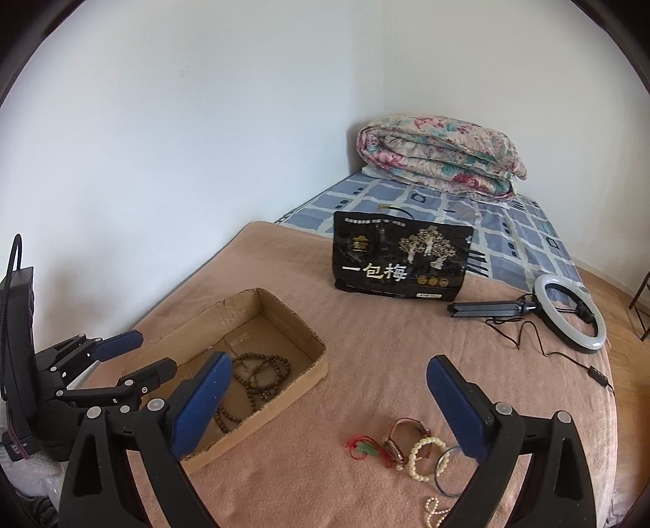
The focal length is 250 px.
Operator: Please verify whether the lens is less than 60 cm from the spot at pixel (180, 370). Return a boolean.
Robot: True
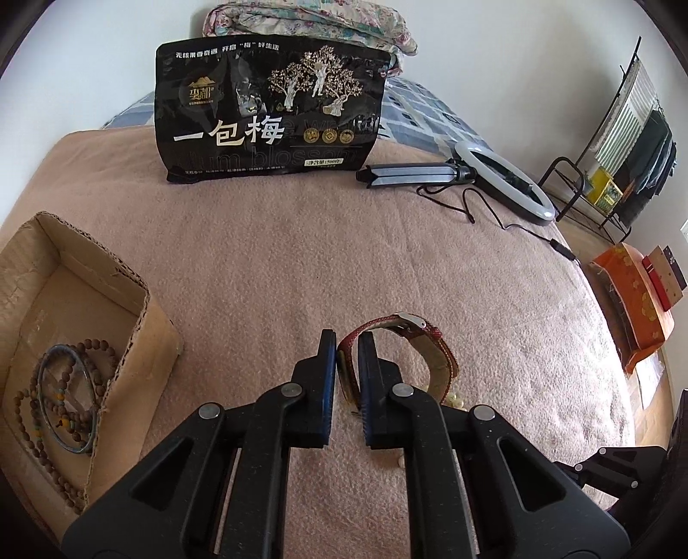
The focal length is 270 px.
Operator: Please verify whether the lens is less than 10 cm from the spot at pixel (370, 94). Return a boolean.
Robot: False
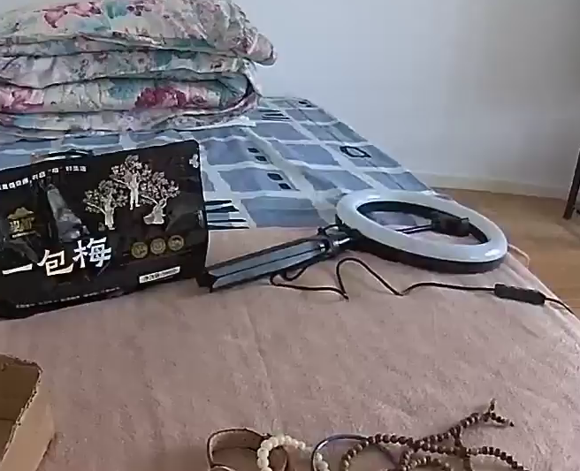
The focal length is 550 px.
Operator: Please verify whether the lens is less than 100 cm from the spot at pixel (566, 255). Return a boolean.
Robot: False
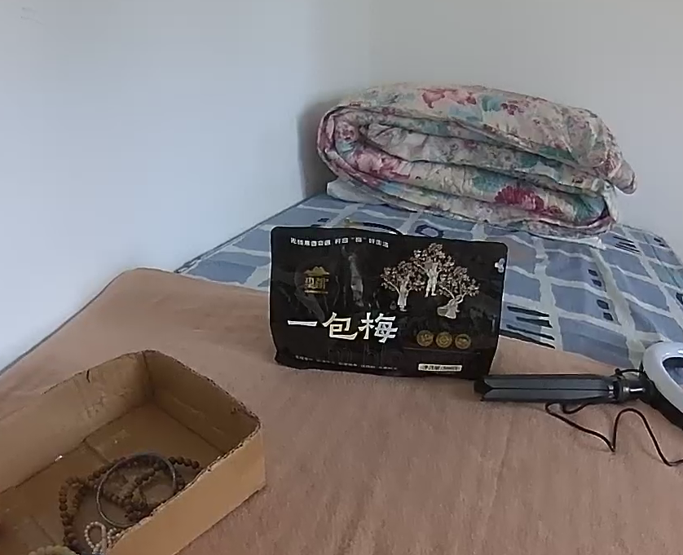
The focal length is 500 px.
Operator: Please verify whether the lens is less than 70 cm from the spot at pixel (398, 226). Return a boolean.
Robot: False
